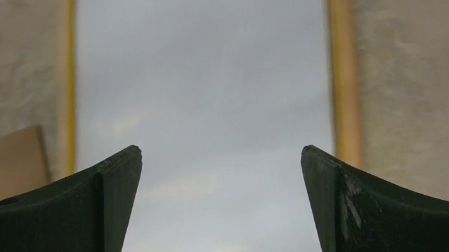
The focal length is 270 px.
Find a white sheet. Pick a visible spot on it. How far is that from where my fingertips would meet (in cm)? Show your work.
Where the fingertips would meet: at (221, 151), depth ≈ 15.0 cm
White sheet: at (203, 87), depth ≈ 30.2 cm
Forward = object depth - fingertip depth = 30.2 - 15.0 = 15.2 cm
Right of the fingertips ≈ -2.2 cm
Down from the fingertips ≈ -5.5 cm
Distance = sqrt(forward^2 + right^2 + down^2) = sqrt(15.2^2 + (-2.2)^2 + (-5.5)^2) = 16.3 cm
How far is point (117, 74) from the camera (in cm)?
32.6
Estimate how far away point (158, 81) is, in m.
0.315
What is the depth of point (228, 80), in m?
0.296
